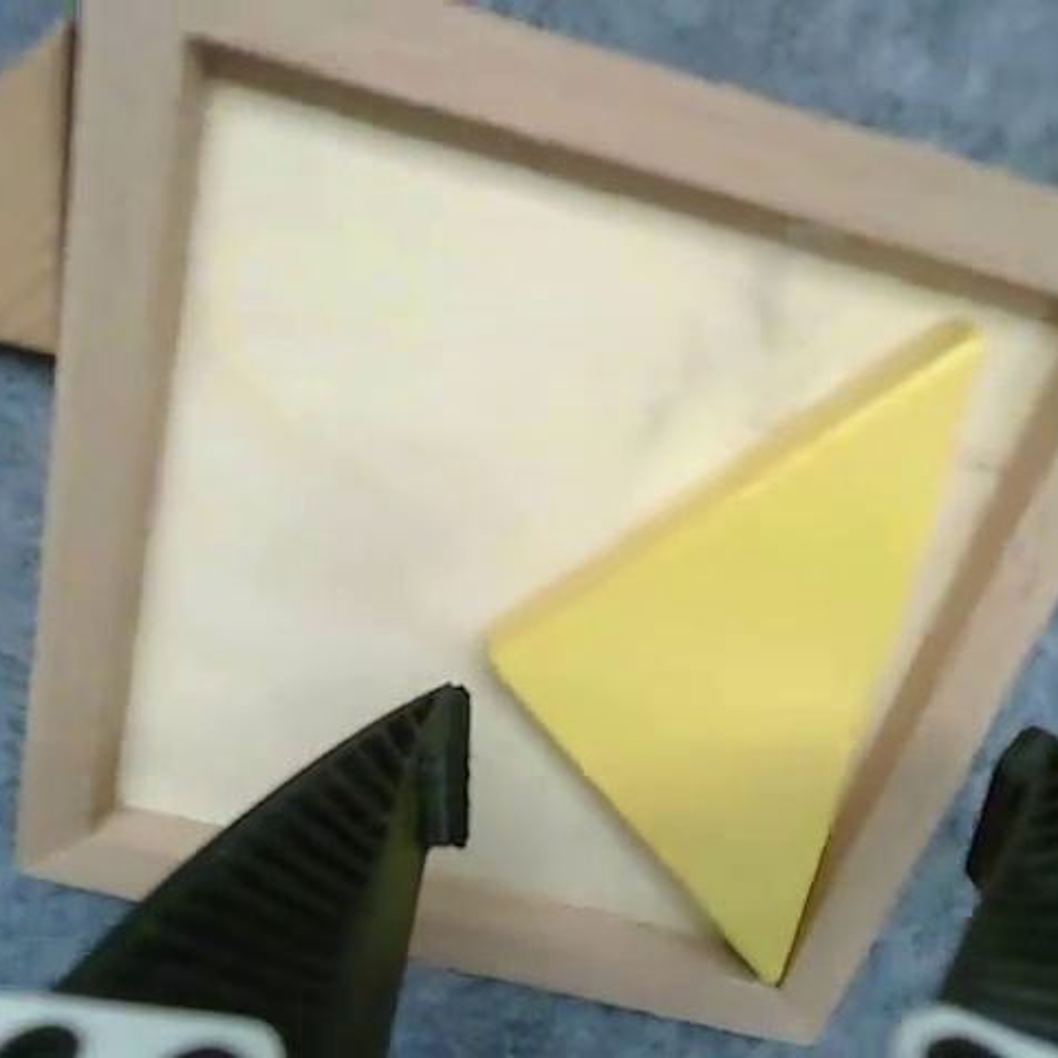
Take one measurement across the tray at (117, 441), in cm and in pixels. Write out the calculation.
Physical size ≈ 12.0 cm
Edge pixels: (58, 399), (1048, 619)
Size in the image = √((1048 - 58)² + (619 - 399)²) = 1014 px
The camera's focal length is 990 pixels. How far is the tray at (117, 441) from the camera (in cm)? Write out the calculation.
Distance = focal length · physical size / size in the image = 990 · 12.0 / 1014 = 11.7 cm
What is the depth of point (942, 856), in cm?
14.6
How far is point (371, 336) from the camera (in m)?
0.117
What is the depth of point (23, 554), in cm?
13.1
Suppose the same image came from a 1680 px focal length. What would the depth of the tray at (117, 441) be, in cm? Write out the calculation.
Distance = focal length · physical size / size in the image = 1680 · 12.0 / 1014 = 19.9 cm
